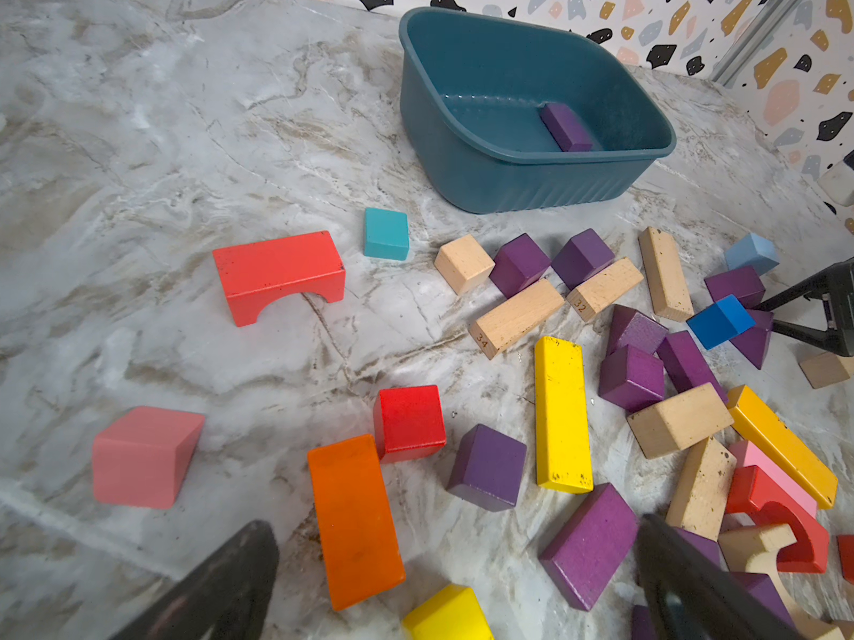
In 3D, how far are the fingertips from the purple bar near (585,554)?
12.7 cm
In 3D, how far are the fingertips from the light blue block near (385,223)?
18.8 cm
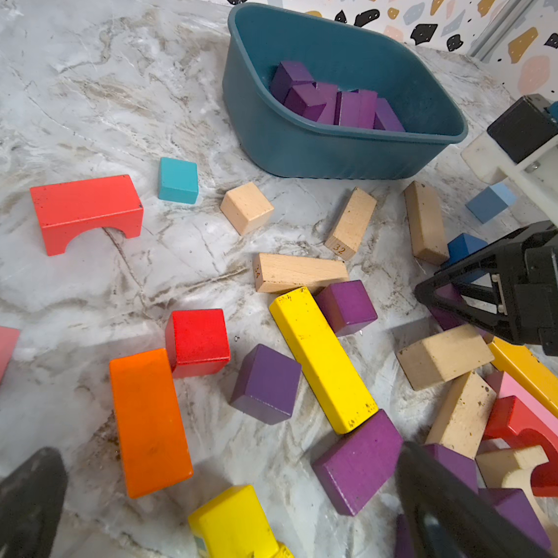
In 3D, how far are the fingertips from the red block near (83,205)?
15.6 cm
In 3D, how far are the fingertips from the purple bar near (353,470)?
12.8 cm
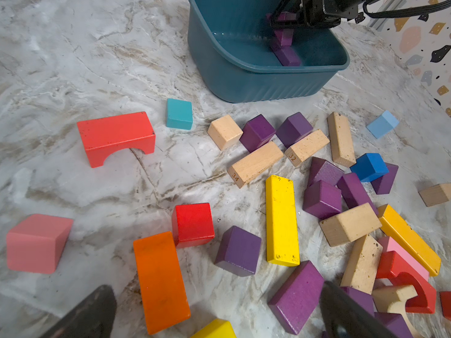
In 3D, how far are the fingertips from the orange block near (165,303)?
6.5 cm
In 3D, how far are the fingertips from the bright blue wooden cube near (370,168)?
28.2 cm
